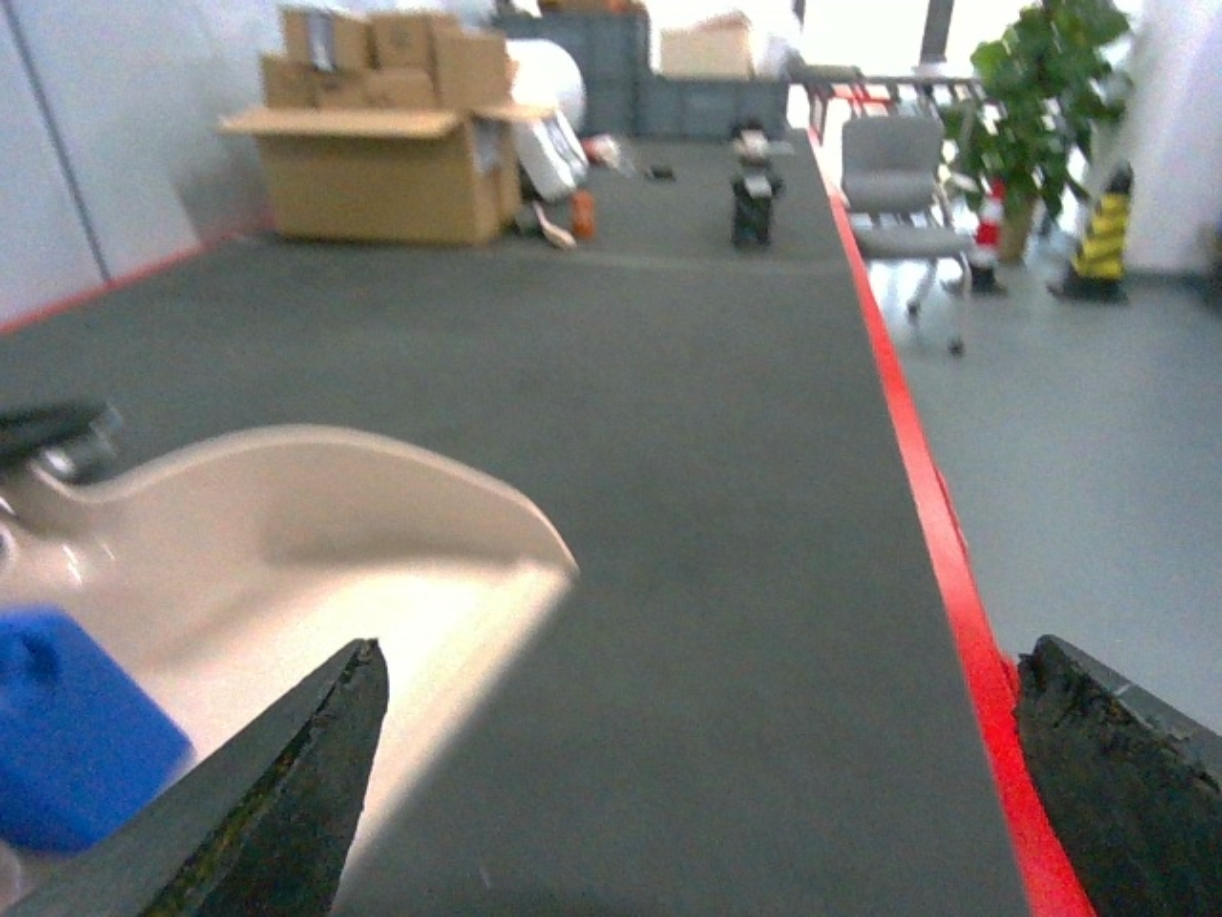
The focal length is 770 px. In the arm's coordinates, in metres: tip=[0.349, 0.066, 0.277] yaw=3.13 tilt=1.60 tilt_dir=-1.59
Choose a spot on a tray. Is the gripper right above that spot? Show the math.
Tray: pixel (289, 518)
Going straight down, the gripper lands: below the image
Gap right in the image ≈ -0.161 m
Gap up in the image ≈ 0.213 m
Image right, in the arm's axes = (cos(yaw), sin(yaw)) = (cos(3.13), sin(3.13)) = (-1.000, 0.012)
Image up, in the arm's axes = (-sin(yaw), cos(yaw)) = (-0.012, -1.000)
Move = gap right × image right + gap up × image up = -0.161 × (-1.000, 0.012) + 0.213 × (-0.012, -1.000) = (0.158, -0.215) m
New position = tip + move = (0.349, 0.066) + (0.158, -0.215) = (0.507, -0.149) m
Length of the move = √(0.158² + (-0.215)²) = 0.267 m
Lined up (within 0.02 m)? 0.267 ≥ 0.02, so no
